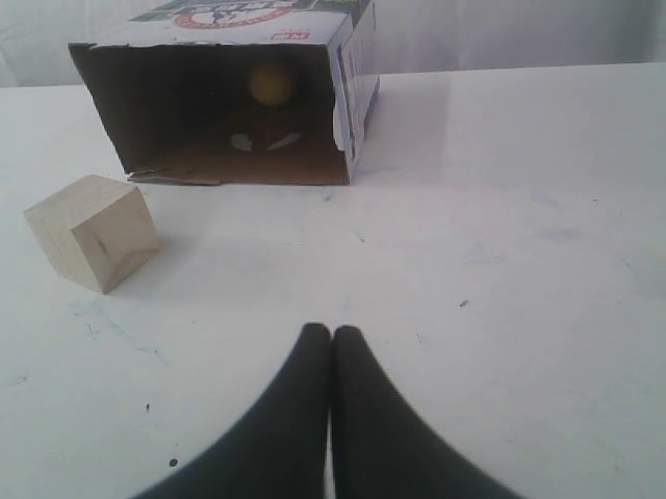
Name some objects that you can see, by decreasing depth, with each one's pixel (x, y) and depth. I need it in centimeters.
orange ball: [272, 83], 62.5 cm
open cardboard box: [169, 88], 57.6 cm
wooden block: [95, 232], 37.3 cm

